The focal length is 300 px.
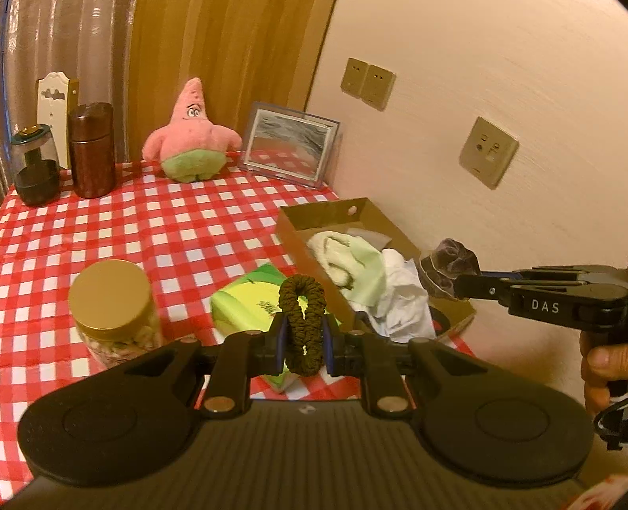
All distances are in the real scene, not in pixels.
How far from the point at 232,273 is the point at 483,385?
44.0cm

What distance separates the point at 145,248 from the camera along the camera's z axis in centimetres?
45.3

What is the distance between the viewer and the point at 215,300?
331 mm

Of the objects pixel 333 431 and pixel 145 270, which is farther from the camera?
pixel 145 270

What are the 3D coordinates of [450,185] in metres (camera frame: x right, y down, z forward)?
(0.234, -0.118, 0.459)

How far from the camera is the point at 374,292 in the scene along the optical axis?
38.8 centimetres

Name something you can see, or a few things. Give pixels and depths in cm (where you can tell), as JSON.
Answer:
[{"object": "green packet", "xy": [251, 300], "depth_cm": 33.5}, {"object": "olive-brown scrunchie", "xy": [304, 314]}, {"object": "dark glass jar", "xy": [34, 166]}, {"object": "pink starfish plush", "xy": [191, 136], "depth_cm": 55.1}, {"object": "table", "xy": [164, 219], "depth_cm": 51.5}, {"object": "gold-lidded jar", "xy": [112, 302], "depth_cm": 23.0}]

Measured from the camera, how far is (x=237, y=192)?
0.64m

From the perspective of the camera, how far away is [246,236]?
0.54 m

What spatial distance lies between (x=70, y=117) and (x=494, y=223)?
793 mm

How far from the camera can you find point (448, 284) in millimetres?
223

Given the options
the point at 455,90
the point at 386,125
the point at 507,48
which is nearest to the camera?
the point at 507,48

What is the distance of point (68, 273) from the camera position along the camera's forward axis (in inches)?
14.26

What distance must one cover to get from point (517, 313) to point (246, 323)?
0.26m

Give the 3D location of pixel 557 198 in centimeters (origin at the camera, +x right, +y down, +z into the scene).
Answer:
(33.7, -7.5, 29.8)

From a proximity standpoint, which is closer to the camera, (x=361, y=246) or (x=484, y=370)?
(x=484, y=370)

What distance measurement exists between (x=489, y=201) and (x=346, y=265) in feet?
0.82

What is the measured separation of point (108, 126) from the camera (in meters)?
0.45
